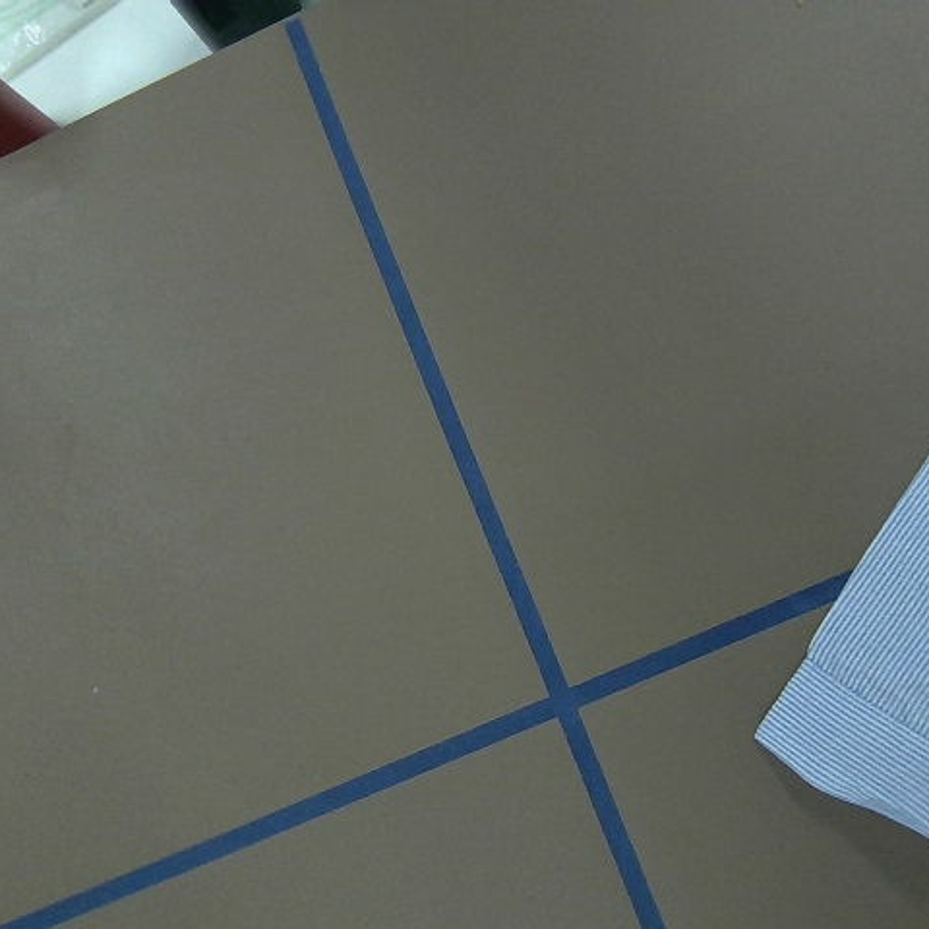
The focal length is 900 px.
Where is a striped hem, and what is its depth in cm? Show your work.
Pixel: (839, 740)
Edge pixels: (876, 809), (924, 738)
Apparent size = √((924 − 876)² + (809 − 738)²) = 86 px
Actual size ≈ 3.6 cm
Distance = focal length × actual size ÷ apparent size = 900 × 3.6 ÷ 86 = 37.7 cm
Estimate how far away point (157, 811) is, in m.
0.44
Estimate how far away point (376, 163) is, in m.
0.48
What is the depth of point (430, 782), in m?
0.43
